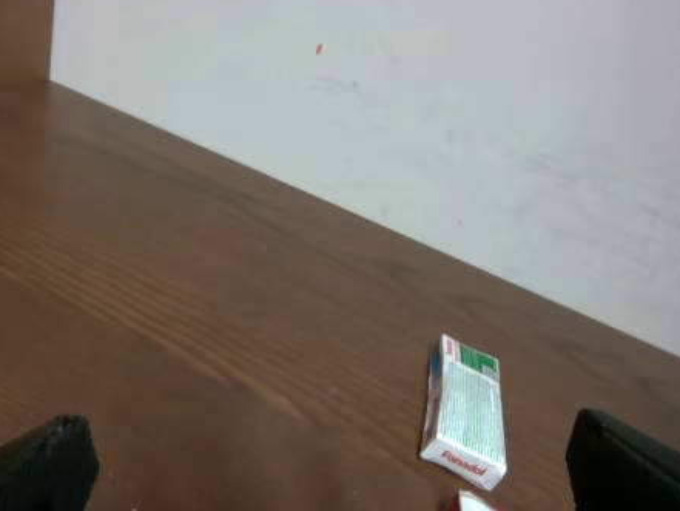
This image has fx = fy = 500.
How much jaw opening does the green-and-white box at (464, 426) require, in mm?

52 millimetres

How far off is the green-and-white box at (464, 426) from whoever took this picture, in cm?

32.4 centimetres

